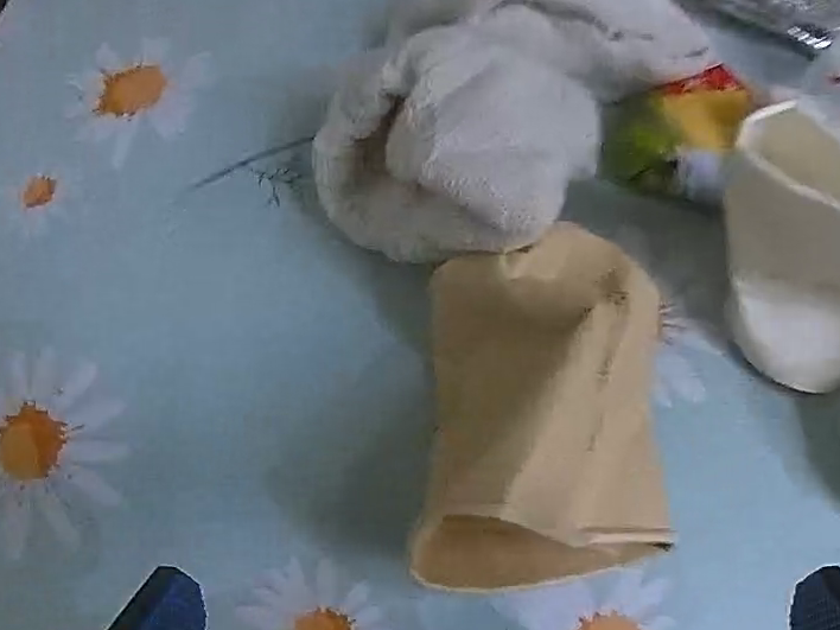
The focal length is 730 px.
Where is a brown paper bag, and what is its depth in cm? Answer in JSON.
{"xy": [548, 482], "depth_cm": 14.0}
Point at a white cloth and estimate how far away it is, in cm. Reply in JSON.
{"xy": [450, 145], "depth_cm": 16.6}
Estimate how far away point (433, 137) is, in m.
0.166
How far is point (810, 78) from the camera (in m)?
0.259
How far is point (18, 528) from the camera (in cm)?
16.9
